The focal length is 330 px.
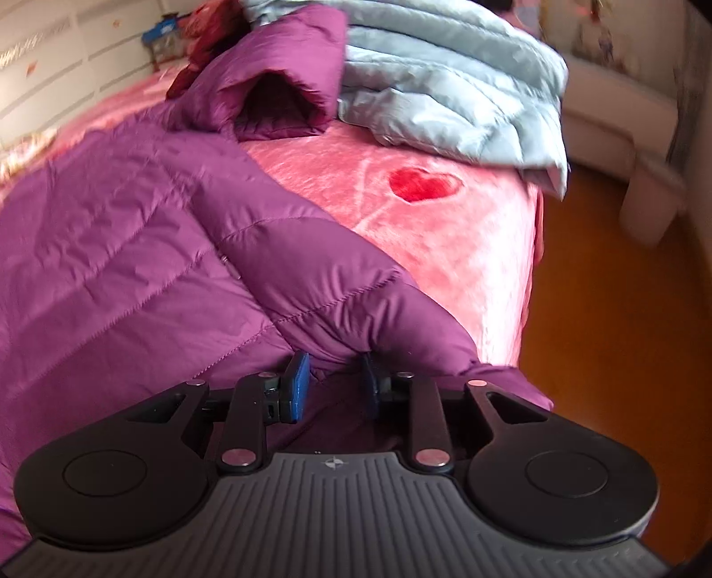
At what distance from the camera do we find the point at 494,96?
292mm

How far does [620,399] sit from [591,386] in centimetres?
9.7

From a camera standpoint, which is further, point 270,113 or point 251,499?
point 270,113

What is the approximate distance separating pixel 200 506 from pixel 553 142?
0.379 metres

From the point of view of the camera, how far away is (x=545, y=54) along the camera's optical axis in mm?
277

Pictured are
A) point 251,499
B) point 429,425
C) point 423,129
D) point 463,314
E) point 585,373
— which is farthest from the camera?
point 585,373

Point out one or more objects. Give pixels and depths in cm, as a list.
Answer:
- red heart [423,184]: 26.3 cm

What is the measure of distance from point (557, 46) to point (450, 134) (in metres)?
1.350

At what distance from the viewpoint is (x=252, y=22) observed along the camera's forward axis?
13.31 inches

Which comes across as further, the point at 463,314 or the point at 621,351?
the point at 621,351

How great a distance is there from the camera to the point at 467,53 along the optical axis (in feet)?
1.038

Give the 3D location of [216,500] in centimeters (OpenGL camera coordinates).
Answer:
(-2.3, -3.6, -4.5)

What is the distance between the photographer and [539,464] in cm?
5.1

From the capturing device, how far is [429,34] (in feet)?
1.049

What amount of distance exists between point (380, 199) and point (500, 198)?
0.350 ft

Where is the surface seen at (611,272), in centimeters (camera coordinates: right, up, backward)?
(81.1, 6.2, -79.8)

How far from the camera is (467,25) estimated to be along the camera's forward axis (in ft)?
0.946

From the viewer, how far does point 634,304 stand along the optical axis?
28.16 inches
